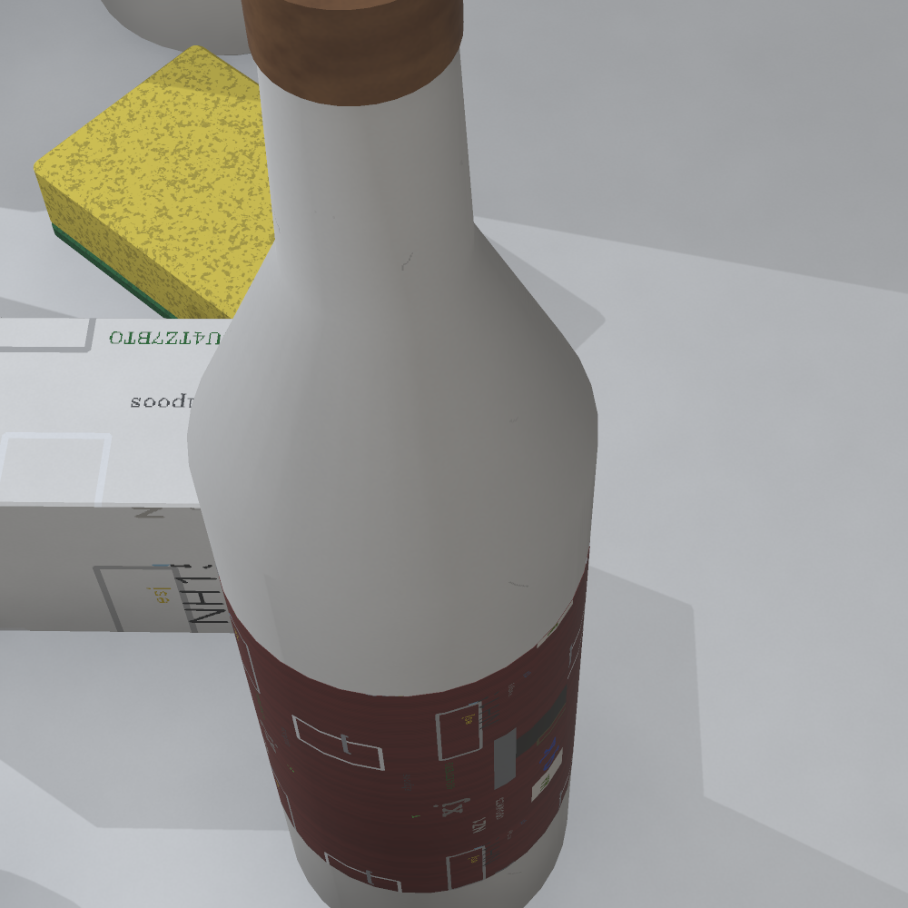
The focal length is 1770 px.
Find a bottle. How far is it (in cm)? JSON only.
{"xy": [397, 480], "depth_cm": 29.1}
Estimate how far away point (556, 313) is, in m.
0.574
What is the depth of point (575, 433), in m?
0.314
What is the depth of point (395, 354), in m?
0.278
